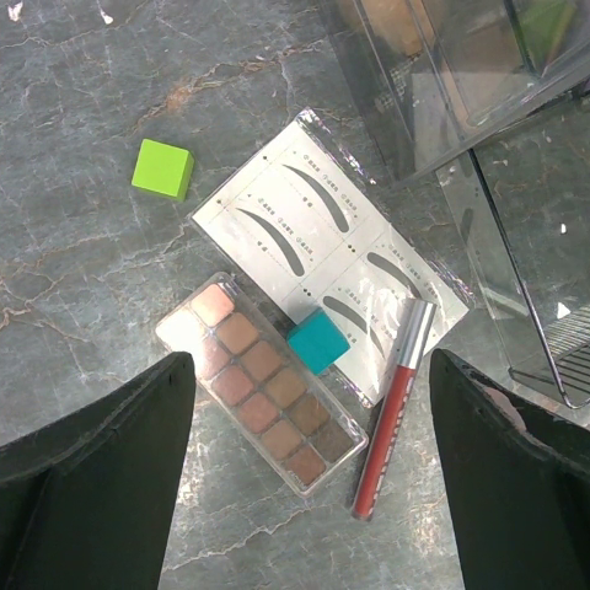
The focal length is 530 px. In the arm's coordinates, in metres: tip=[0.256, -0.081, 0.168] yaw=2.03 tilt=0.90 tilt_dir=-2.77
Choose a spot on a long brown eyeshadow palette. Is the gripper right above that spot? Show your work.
Long brown eyeshadow palette: pixel (261, 382)
Going straight down, the gripper lands at: (285, 333)
Error right in the picture ~ -0.014 m
Error up in the picture ~ -0.029 m
Picture right, in the arm's axes = (cos(yaw), sin(yaw)) = (cos(2.03), sin(2.03)) = (-0.443, 0.896)
Picture up, in the arm's axes = (-sin(yaw), cos(yaw)) = (-0.896, -0.443)
Move = error right * picture right + error up * picture up = -0.014 * (-0.443, 0.896) + (-0.029) * (-0.896, -0.443) = (0.032, 0.000) m
Target = tip + move = (0.256, -0.081) + (0.032, 0.000) = (0.288, -0.081) m
Distance to move = sqrt(0.032**2 + 0.000**2) = 0.032 m
Lined up (within 0.02 m)? 0.032 >= 0.02, so no
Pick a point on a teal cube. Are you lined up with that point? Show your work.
Teal cube: pixel (318, 341)
Going straight down, the gripper lands at: (285, 333)
Error right in the picture ~ 0.017 m
Error up in the picture ~ -0.004 m
Picture right, in the arm's axes = (cos(yaw), sin(yaw)) = (cos(2.03), sin(2.03)) = (-0.443, 0.896)
Picture up, in the arm's axes = (-sin(yaw), cos(yaw)) = (-0.896, -0.443)
Move = error right * picture right + error up * picture up = 0.017 * (-0.443, 0.896) + (-0.004) * (-0.896, -0.443) = (-0.004, 0.017) m
Target = tip + move = (0.256, -0.081) + (-0.004, 0.017) = (0.252, -0.064) m
Distance to move = sqrt((-0.004)**2 + 0.017**2) = 0.017 m
Lined up (within 0.02 m)? 0.017 < 0.02, so yes
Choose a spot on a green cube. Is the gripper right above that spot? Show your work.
Green cube: pixel (161, 167)
Going straight down, the gripper lands at: (285, 333)
Error right in the picture ~ -0.064 m
Error up in the picture ~ 0.086 m
Picture right, in the arm's axes = (cos(yaw), sin(yaw)) = (cos(2.03), sin(2.03)) = (-0.443, 0.896)
Picture up, in the arm's axes = (-sin(yaw), cos(yaw)) = (-0.896, -0.443)
Move = error right * picture right + error up * picture up = -0.064 * (-0.443, 0.896) + 0.086 * (-0.896, -0.443) = (-0.049, -0.095) m
Target = tip + move = (0.256, -0.081) + (-0.049, -0.095) = (0.207, -0.176) m
Distance to move = sqrt((-0.049)**2 + (-0.095)**2) = 0.107 m
Lined up (within 0.02 m)? 0.107 >= 0.02, so no
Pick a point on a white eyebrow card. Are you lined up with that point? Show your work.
White eyebrow card: pixel (330, 235)
Going straight down, the gripper lands at: (285, 333)
Error right in the picture ~ 0.026 m
Error up in the picture ~ 0.055 m
Picture right, in the arm's axes = (cos(yaw), sin(yaw)) = (cos(2.03), sin(2.03)) = (-0.443, 0.896)
Picture up, in the arm's axes = (-sin(yaw), cos(yaw)) = (-0.896, -0.443)
Move = error right * picture right + error up * picture up = 0.026 * (-0.443, 0.896) + 0.055 * (-0.896, -0.443) = (-0.061, -0.001) m
Target = tip + move = (0.256, -0.081) + (-0.061, -0.001) = (0.195, -0.082) m
Distance to move = sqrt((-0.061)**2 + (-0.001)**2) = 0.061 m
Lined up (within 0.02 m)? 0.061 >= 0.02, so no
